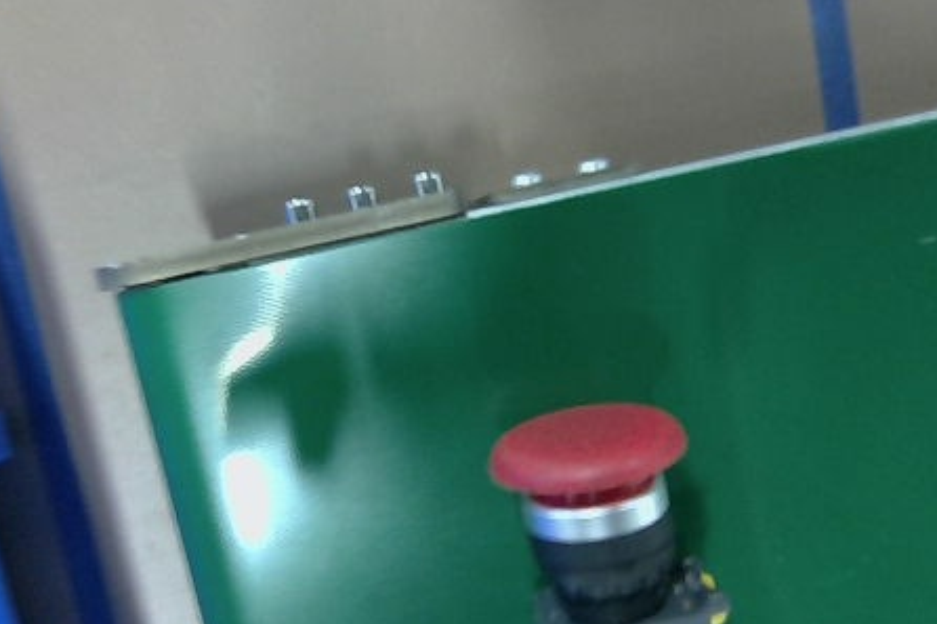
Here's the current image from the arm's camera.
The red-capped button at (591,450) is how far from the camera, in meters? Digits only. 0.210
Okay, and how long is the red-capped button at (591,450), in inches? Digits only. 1.7
